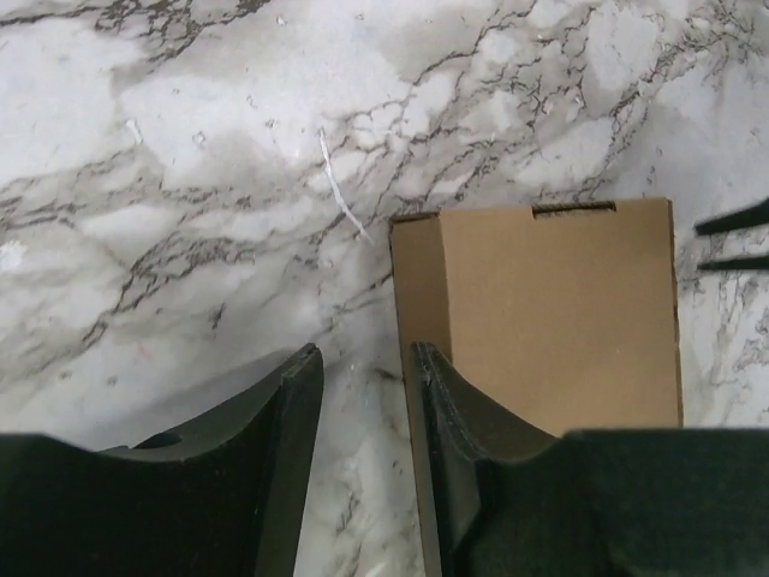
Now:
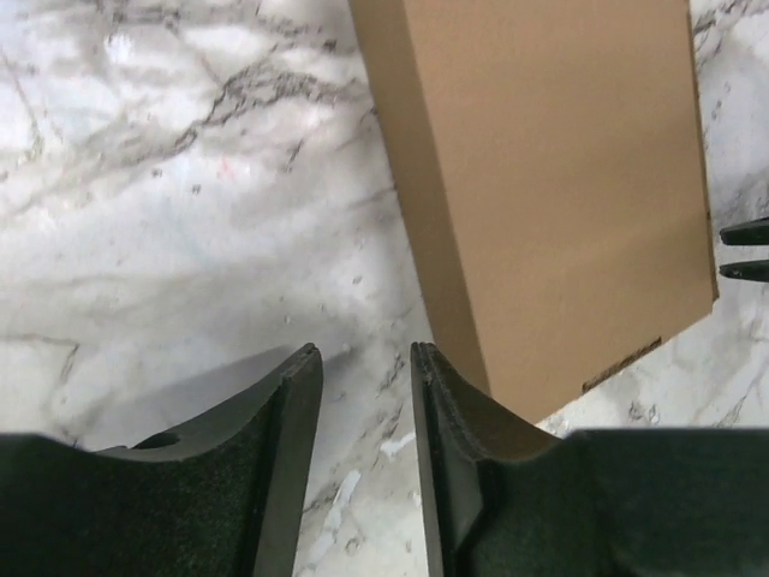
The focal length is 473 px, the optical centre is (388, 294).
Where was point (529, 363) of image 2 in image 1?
hidden
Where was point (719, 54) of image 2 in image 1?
[646, 122]
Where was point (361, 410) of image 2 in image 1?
[317, 560]
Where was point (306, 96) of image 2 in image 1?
[224, 259]
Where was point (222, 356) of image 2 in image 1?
hidden
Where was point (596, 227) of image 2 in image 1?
[538, 346]
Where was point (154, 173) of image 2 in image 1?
[63, 375]
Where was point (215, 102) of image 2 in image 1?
[124, 287]
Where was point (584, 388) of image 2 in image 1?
hidden
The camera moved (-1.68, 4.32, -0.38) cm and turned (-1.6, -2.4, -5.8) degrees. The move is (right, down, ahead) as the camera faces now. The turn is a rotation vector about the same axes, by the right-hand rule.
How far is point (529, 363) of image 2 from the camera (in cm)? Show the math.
Same point in image 1: hidden, so can't triangulate
Estimated depth ≈ 15.9 cm
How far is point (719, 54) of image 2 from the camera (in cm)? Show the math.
Same point in image 1: (646, 122)
Lens distortion: small
With the camera's turn undone = (646, 122) rotated by (1.6, 2.4, 5.8) degrees = (693, 131)
Shift in y = 131 - 54 = 77 px
Pixels from centre = 131 - 294 = -163 px
Depth = (focal length * move down - pixels from centre * move ahead) / shift = (473 * 4.32 - (-163) * (-0.38)) / 77 = (2043.36 - 61.94) / 77 = 1981.42 / 77 = 25.7 cm
